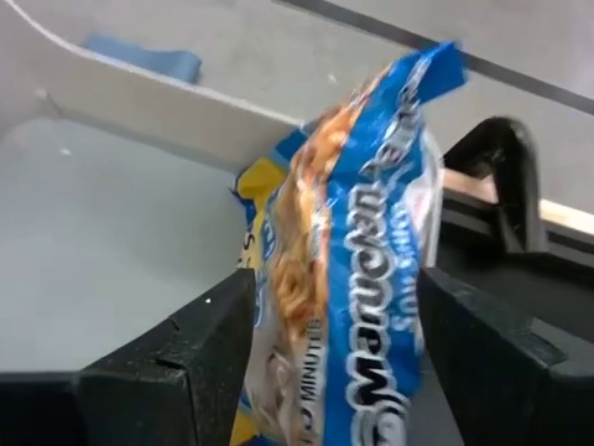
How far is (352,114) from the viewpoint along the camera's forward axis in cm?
10.9

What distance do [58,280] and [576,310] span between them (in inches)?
10.04

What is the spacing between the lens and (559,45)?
1.410m

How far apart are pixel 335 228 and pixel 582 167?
57.36 inches

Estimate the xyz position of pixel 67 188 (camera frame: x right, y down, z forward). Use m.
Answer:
(-0.109, -0.016, 0.193)

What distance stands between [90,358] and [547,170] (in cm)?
137.2

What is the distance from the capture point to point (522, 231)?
0.657 ft

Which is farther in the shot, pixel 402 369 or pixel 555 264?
pixel 555 264

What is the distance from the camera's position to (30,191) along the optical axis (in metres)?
0.190

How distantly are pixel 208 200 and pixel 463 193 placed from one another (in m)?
0.134

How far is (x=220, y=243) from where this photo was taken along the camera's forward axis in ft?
0.629

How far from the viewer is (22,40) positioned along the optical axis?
153 millimetres

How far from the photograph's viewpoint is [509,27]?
4.597 feet

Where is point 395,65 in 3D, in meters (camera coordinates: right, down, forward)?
(0.028, -0.045, 0.112)

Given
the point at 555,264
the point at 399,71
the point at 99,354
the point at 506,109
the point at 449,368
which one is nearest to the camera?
the point at 449,368

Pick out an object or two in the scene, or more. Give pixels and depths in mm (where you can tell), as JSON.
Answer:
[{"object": "yellow-and-blue noodle packet", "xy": [355, 285], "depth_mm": 96}, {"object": "clear bin", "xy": [62, 236]}]

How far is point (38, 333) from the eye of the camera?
0.558 feet
